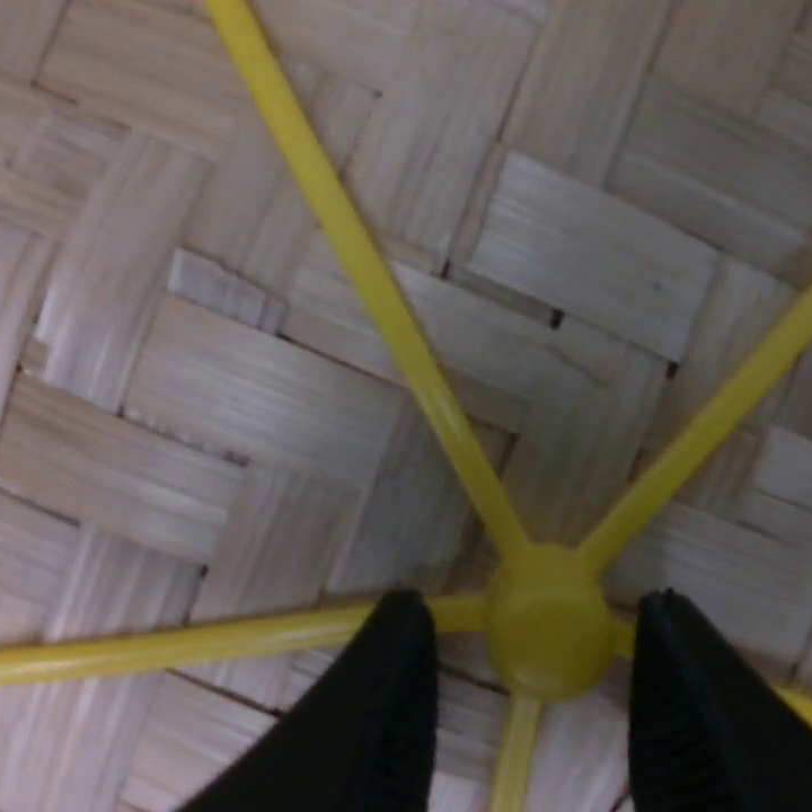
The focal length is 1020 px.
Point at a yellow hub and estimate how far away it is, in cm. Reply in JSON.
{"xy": [550, 624], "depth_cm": 11.2}
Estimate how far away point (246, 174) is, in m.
0.116
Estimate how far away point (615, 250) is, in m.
0.120
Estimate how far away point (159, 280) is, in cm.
11.5
